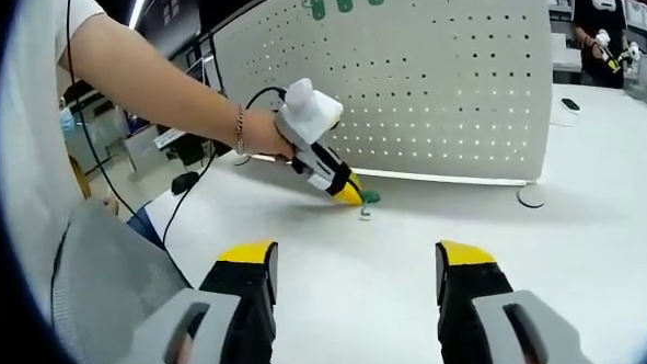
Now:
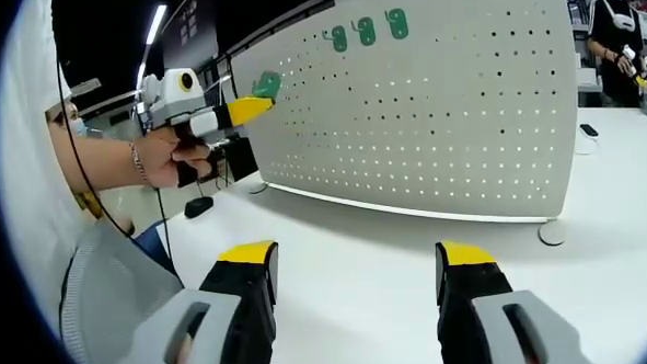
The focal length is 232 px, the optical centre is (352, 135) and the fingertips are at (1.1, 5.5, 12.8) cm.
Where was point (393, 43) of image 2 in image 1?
[370, 9]
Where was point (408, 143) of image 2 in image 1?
[386, 105]
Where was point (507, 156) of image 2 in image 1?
[483, 117]
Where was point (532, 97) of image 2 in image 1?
[506, 60]
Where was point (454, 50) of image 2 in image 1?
[429, 15]
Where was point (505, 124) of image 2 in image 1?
[480, 87]
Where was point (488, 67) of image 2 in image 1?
[463, 31]
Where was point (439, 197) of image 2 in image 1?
[417, 159]
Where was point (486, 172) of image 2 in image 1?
[463, 133]
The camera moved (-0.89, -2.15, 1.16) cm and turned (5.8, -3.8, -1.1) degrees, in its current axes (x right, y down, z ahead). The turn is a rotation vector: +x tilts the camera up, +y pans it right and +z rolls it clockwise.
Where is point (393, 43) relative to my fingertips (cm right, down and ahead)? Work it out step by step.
In image 1: (370, 9)
Lens distortion: too large to triangulate
Depth by eye ≈ 31.3 cm
Right of the camera ≈ 5.9 cm
Down from the camera ≈ -13.3 cm
From the fingertips = (right, down, depth) - fingertips = (5.9, -13.3, 31.3) - (1.1, 5.5, 12.8) = (4.8, -18.8, 18.5) cm
Between the fingers? no
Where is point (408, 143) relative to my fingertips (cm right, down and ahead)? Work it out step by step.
In image 1: (386, 105)
Lens distortion: small
With the camera's turn undone = (386, 105) rotated by (-5.8, 3.8, 1.1) degrees = (402, 129)
Parallax in y = 129 - 143 = -14 px
Pixels from centre = 129 - 135 = -6 px
Depth = (focal length × move down - pixels from centre × move ahead) / parallax = (232 × (-2.15) - (-6) × 1.16) / (-14) = (-498.8 - (-6.96)) / (-14) = -491.84 / (-14) = 35.1 cm
Right of the camera ≈ 8.7 cm
Down from the camera ≈ 1.1 cm
From the fingertips = (right, down, depth) - fingertips = (8.7, 1.1, 35.1) - (1.1, 5.5, 12.8) = (7.6, -4.4, 22.3) cm
Between the fingers? no
